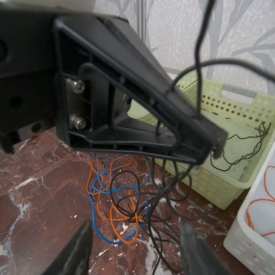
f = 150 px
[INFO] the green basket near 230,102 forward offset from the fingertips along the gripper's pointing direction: 14.4 in
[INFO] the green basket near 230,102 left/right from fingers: 10.2 in to the right
